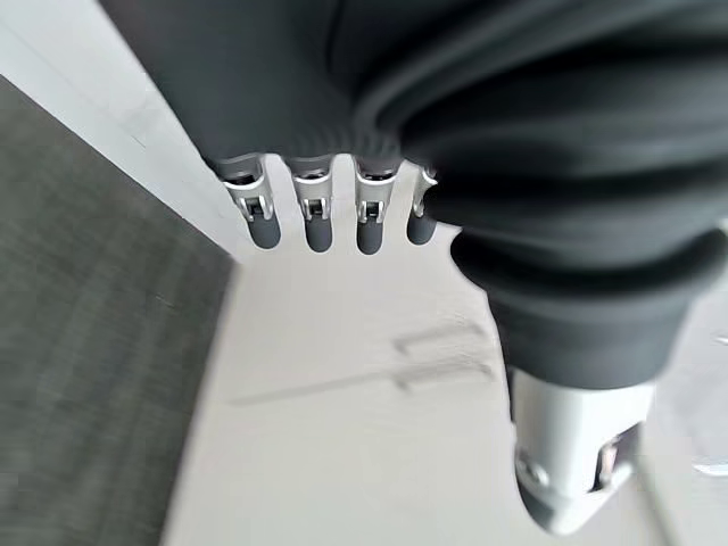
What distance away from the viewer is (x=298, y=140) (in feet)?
0.258

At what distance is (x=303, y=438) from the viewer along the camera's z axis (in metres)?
0.537

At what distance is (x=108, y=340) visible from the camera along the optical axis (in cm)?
58.4

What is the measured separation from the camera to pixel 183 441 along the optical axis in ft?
2.104

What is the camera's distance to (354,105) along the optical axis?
65 mm

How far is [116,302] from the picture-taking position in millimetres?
610

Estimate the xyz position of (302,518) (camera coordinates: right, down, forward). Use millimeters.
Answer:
(-96, 306, 479)

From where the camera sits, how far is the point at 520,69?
0.048m

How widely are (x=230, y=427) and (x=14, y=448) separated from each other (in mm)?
284

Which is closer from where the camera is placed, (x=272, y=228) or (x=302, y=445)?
(x=272, y=228)

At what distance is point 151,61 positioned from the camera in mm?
62

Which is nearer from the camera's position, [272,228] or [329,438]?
[272,228]

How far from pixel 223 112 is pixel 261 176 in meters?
0.063

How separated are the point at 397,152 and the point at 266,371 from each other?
63.3 cm

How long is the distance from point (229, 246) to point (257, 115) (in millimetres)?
854

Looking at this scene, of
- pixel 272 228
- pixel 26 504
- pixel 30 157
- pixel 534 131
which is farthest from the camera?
pixel 30 157

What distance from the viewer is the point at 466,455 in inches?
15.85

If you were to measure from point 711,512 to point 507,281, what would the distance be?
0.350 meters

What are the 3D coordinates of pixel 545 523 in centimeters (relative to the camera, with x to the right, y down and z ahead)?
(4.1, 5.5, 8.3)

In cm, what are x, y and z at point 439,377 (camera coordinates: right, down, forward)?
(8.7, 11.1, 46.3)

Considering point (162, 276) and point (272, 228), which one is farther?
point (162, 276)

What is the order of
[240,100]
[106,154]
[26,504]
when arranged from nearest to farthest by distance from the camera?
[240,100]
[26,504]
[106,154]

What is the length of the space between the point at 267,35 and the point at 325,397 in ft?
1.762
